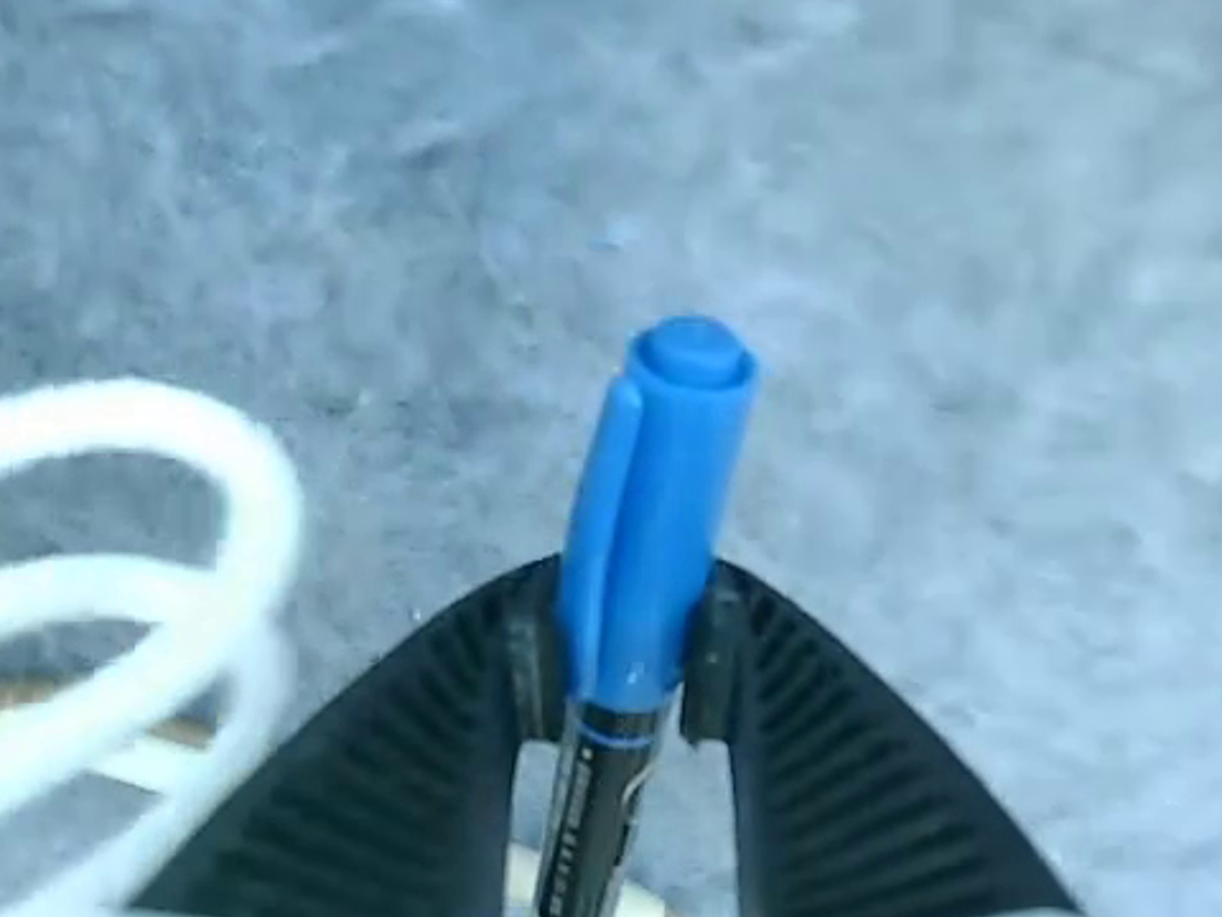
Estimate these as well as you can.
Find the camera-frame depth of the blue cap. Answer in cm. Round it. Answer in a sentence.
The camera sees the blue cap at a depth of 12 cm.

